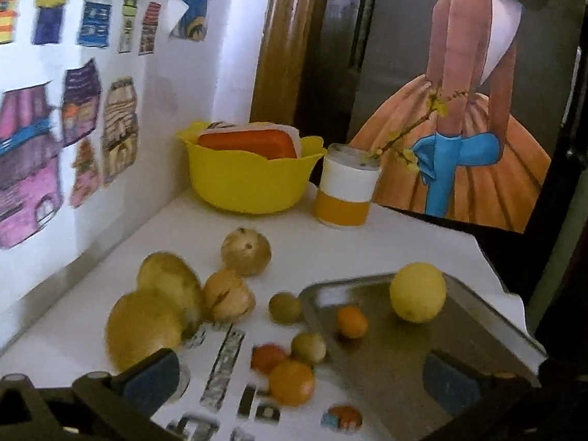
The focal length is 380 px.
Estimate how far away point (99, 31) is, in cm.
24.3
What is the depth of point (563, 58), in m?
0.74
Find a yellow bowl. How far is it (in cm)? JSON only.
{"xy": [233, 180], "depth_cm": 46.4}
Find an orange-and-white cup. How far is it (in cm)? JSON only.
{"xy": [350, 176], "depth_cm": 49.9}
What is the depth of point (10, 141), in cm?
18.7
